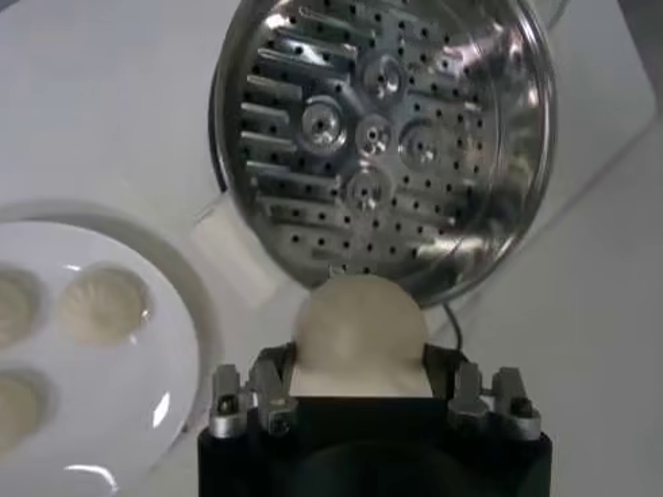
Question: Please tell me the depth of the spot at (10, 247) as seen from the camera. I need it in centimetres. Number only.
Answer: 44.7

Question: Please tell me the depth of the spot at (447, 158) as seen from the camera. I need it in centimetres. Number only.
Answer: 44.0

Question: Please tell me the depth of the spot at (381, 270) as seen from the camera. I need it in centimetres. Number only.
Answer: 43.3

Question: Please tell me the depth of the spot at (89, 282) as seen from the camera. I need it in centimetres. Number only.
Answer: 46.6

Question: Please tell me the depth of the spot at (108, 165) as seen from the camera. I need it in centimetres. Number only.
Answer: 48.2

